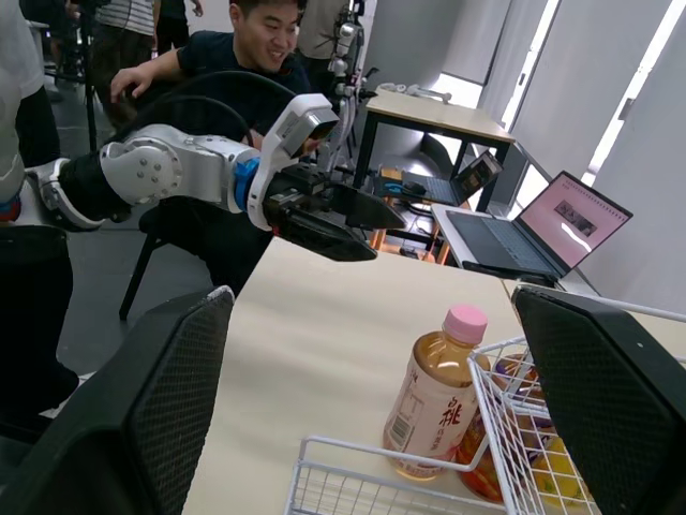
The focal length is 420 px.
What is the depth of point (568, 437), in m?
0.08
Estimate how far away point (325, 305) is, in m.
0.54
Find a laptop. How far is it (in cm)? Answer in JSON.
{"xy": [570, 219], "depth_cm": 107.6}
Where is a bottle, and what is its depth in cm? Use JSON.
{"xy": [434, 408], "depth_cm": 31.9}
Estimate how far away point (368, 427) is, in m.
0.39
